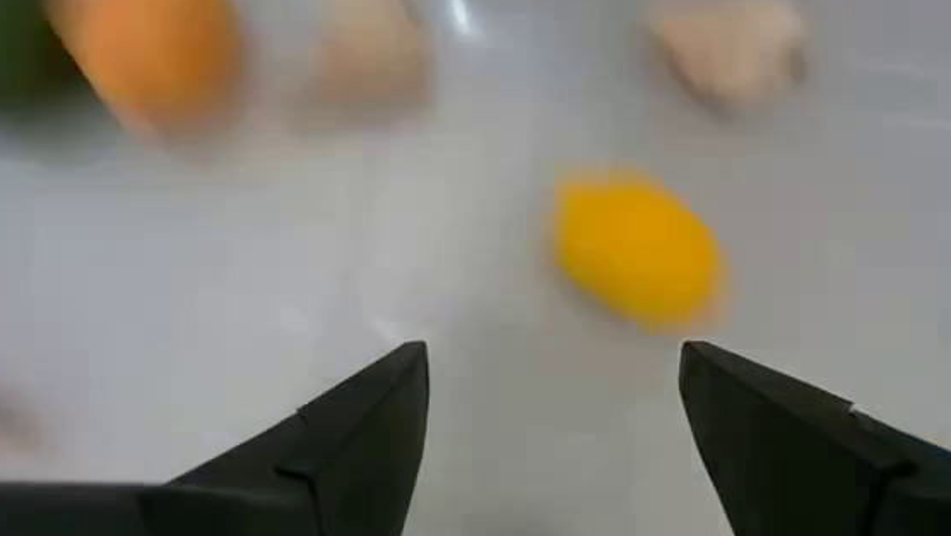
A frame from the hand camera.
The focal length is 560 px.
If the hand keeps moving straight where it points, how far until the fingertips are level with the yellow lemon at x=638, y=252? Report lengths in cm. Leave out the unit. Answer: 9.3
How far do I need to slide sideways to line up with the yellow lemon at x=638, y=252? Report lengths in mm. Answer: 38 right
